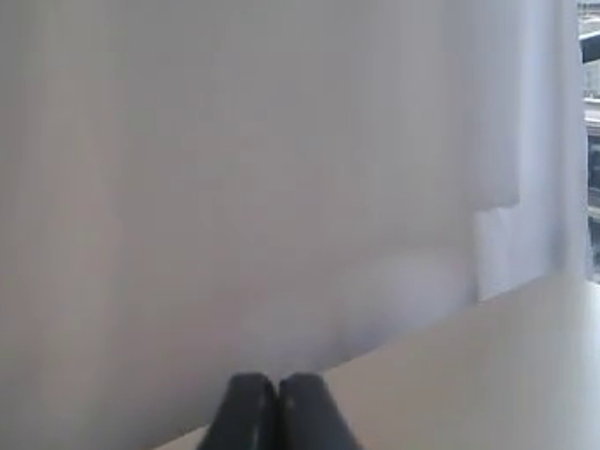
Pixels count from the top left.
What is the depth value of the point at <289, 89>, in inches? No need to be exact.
Maybe 31 inches.
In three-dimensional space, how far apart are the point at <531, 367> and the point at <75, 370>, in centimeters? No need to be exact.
My estimate is 41 centimeters.
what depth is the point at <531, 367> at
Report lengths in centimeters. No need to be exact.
The camera is 81 centimeters from the point at <531, 367>.
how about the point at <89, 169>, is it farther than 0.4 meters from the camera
Yes.
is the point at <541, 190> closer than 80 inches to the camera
Yes.
